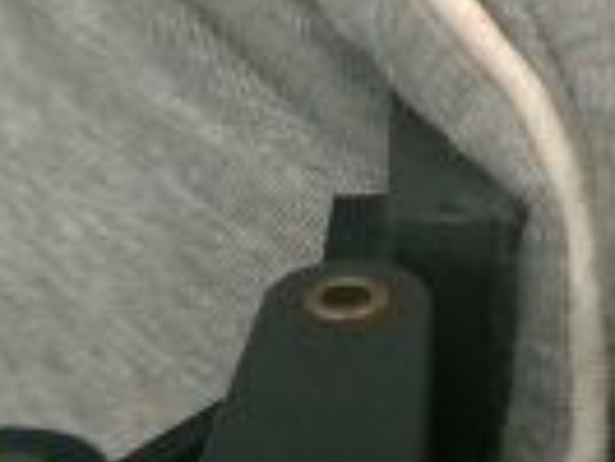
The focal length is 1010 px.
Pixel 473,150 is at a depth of 8.7 centimeters.
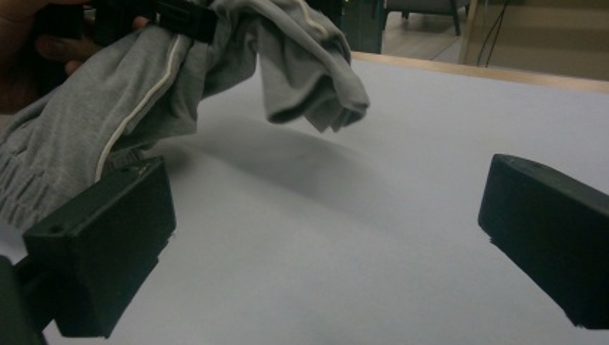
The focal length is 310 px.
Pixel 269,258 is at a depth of 19.7 centimeters.
